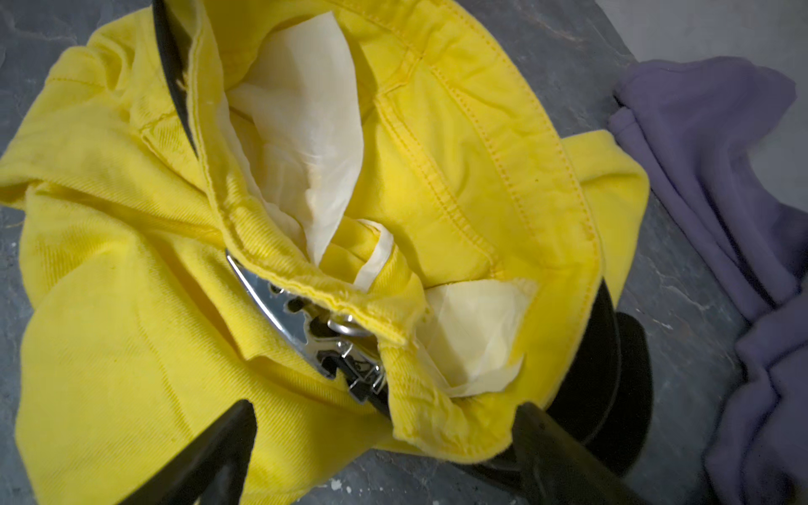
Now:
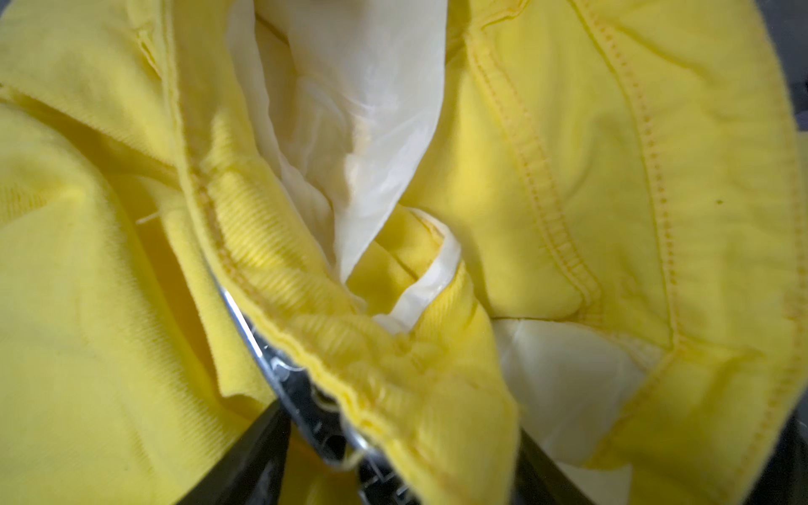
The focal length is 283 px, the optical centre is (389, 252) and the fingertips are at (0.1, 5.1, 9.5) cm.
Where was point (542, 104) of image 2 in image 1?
[427, 142]
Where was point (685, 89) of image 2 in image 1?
[501, 120]
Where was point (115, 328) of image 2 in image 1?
[166, 321]
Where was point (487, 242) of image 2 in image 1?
[415, 234]
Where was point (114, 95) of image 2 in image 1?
[126, 176]
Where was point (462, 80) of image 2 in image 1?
[377, 130]
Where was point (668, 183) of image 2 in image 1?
[509, 174]
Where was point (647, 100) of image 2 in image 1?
[484, 129]
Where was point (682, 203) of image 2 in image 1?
[520, 185]
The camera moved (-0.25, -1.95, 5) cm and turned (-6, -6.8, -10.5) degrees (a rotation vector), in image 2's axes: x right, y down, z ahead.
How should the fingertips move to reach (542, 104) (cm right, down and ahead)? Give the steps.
In image 1: (427, 142)
Lens distortion: small
Without the rotation = (427, 142) rotated by (6, 6.8, 10.5) degrees = (488, 116)
Disparity in x = 488 − 542 = -54 px
Pixels from centre = 488 − 389 = 99 px
Depth = (focal length × move right − pixels from centre × move ahead) ÷ disparity = (283 × (-0.25) − 99 × 5) ÷ (-54) = (-70.75 − 495) ÷ (-54) = -565.75 ÷ (-54) = 10.5 cm
Right of the camera ≈ 5.7 cm
Down from the camera ≈ -5.2 cm
Offset = (right, down, depth) − fingertips = (5.7, -5.2, 10.5) − (0.1, 5.1, 9.5) = (5.6, -10.3, 1.0) cm
Would the fingertips close on that exact spot? no
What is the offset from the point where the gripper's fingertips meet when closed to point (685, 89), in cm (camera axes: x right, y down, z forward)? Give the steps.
In image 1: (501, 120)
Lens distortion: small
Without the rotation = (501, 120) rotated by (6, 6.8, 10.5) degrees = (578, 101)
Disparity in x = 578 − 685 = -107 px
Pixels from centre = 578 − 389 = 189 px
Depth = (focal length × move right − pixels from centre × move ahead) ÷ disparity = (283 × (-0.25) − 189 × 5) ÷ (-107) = (-70.75 − 945) ÷ (-107) = -1015.75 ÷ (-107) = 9.5 cm
Right of the camera ≈ 10.0 cm
Down from the camera ≈ -5.1 cm
Offset = (right, down, depth) − fingertips = (10.0, -5.1, 9.5) − (0.1, 5.1, 9.5) = (9.9, -10.2, 0.0) cm
Would the fingertips close on that exact spot? no
